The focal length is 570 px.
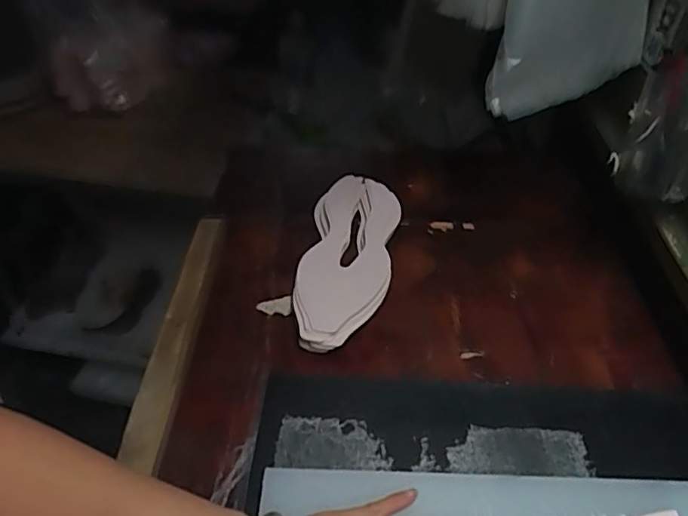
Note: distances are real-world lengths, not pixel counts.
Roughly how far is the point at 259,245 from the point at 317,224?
0.07m

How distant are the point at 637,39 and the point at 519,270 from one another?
293mm

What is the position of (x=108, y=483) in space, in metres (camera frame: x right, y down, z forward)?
(-0.137, 0.131, 0.330)

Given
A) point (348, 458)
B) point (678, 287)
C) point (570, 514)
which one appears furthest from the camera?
point (678, 287)

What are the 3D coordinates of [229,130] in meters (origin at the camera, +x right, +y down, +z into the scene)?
(-0.269, -0.299, 1.339)

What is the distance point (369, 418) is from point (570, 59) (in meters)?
0.41

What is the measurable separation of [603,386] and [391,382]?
205 mm

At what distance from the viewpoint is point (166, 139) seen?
133.9 centimetres

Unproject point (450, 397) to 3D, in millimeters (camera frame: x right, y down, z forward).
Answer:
(100, 130, 533)

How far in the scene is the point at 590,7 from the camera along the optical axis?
1.845ft

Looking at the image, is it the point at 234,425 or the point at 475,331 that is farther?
the point at 475,331

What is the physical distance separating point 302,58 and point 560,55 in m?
0.97

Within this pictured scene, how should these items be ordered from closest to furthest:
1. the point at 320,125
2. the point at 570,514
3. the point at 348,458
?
the point at 570,514 < the point at 348,458 < the point at 320,125

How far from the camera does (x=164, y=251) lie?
1575 millimetres

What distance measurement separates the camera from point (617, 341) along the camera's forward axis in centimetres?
59.6

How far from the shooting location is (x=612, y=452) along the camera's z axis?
0.49 meters

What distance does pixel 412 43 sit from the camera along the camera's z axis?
84.0 cm

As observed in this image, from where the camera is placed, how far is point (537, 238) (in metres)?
0.73

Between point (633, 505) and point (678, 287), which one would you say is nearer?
point (633, 505)

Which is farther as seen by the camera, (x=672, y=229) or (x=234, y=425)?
(x=672, y=229)

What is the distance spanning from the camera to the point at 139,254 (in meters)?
1.58

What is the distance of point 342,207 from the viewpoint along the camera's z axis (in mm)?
730

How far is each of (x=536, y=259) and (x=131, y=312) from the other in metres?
1.03
